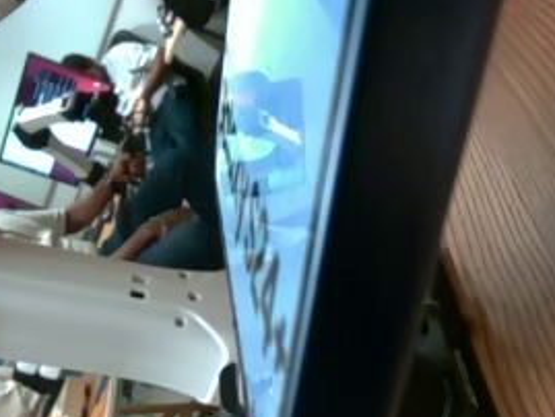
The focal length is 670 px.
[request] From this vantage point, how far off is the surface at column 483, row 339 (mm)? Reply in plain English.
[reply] The z-distance from the camera to the surface at column 483, row 339 is 443 millimeters.
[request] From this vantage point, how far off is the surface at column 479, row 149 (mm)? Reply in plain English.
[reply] The z-distance from the camera to the surface at column 479, row 149 is 530 millimeters.
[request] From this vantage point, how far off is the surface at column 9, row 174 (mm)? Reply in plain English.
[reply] The z-distance from the camera to the surface at column 9, row 174 is 3695 millimeters.
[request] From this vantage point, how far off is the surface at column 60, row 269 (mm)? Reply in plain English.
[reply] The z-distance from the camera to the surface at column 60, row 269 is 348 millimeters.
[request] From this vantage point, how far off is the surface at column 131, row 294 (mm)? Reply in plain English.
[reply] The z-distance from the camera to the surface at column 131, row 294 is 351 millimeters.
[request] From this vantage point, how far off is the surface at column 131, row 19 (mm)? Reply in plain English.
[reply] The z-distance from the camera to the surface at column 131, row 19 is 3706 millimeters.
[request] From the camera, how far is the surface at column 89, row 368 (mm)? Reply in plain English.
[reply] Relative to the camera, the surface at column 89, row 368 sits at a depth of 359 millimeters.
